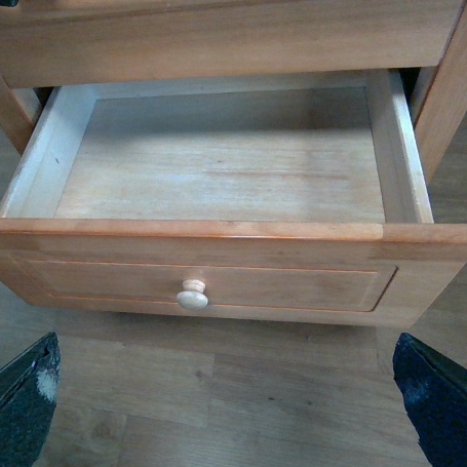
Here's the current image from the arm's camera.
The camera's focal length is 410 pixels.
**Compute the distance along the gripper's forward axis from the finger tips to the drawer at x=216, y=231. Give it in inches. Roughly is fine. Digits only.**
6

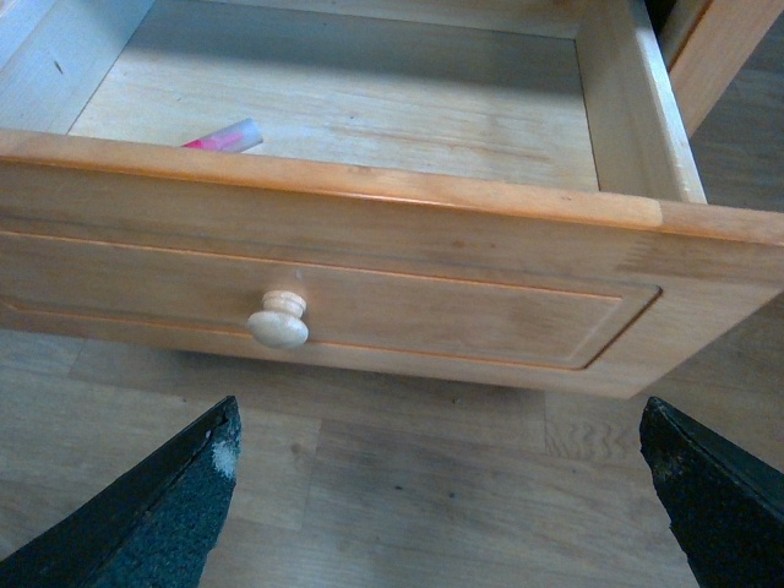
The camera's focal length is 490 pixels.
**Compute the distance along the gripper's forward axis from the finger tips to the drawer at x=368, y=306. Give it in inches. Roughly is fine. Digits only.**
4

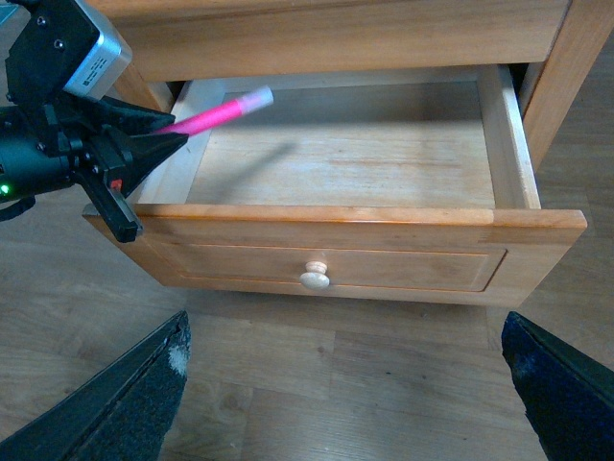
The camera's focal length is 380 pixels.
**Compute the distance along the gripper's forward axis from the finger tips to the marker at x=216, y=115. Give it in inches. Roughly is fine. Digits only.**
9

